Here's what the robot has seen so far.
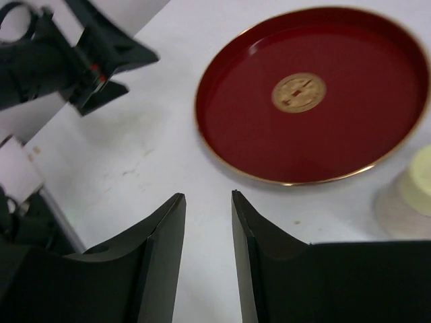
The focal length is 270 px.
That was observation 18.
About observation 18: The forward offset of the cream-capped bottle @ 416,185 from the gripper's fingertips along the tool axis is 2.3 centimeters.
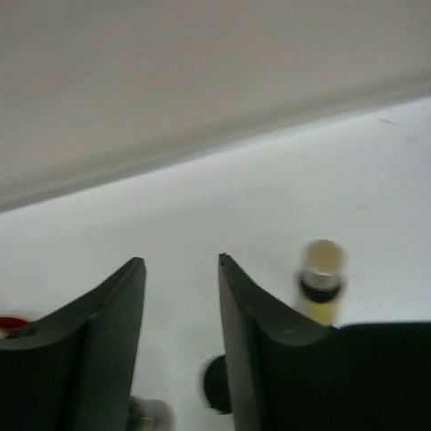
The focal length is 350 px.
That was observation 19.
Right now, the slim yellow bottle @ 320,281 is 13.8 centimeters from the gripper tips.
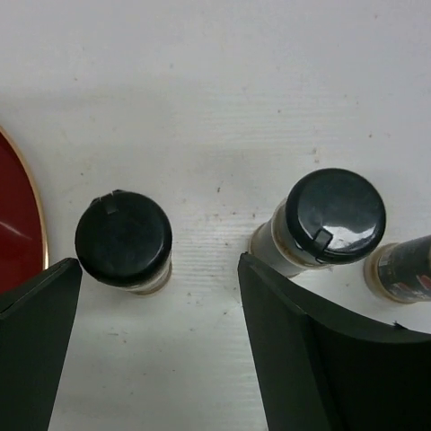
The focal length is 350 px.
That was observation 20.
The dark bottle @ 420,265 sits 18.4 centimeters from the camera.
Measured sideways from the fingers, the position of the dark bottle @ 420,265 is 13.7 centimeters to the right.
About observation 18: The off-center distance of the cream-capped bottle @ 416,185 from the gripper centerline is 14.3 centimeters to the right.
